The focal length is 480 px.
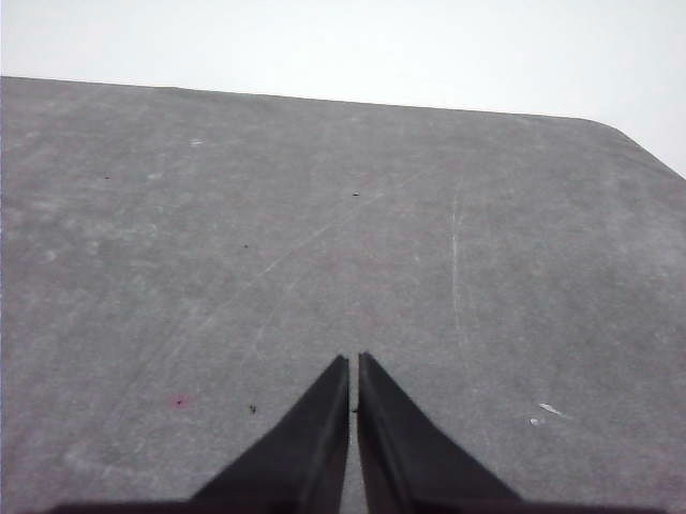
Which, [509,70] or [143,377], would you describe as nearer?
[143,377]

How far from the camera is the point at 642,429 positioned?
0.835 feet

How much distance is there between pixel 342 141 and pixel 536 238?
0.253 m

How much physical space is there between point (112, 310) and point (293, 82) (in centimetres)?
47.4

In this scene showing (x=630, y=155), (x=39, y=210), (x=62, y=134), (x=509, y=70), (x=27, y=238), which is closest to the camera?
(x=27, y=238)

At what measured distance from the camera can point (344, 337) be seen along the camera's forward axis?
294 millimetres

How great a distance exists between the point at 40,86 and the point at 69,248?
1.388 feet

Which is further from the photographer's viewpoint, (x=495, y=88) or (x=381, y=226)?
(x=495, y=88)

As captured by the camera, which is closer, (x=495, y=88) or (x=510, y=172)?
(x=510, y=172)

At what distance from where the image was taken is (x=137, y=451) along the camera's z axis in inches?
8.72

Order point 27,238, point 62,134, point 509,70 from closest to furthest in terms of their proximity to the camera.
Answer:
point 27,238
point 62,134
point 509,70

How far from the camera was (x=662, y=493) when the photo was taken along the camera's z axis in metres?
0.225

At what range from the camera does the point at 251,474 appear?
0.238 ft

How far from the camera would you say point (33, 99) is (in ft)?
1.952

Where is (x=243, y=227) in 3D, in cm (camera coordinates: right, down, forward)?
(-8.7, -2.3, 38.9)

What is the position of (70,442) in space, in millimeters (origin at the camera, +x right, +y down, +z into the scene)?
(-129, 85, 222)

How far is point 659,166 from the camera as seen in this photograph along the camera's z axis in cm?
57.5

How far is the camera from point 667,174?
55.6 centimetres

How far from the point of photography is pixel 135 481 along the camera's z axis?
210 mm

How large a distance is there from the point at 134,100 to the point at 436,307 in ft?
1.655

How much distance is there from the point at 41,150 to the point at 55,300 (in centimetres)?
25.0

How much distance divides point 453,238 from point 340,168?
0.157 metres

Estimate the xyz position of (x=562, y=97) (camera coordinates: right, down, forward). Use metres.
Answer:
(0.297, -0.223, 0.690)
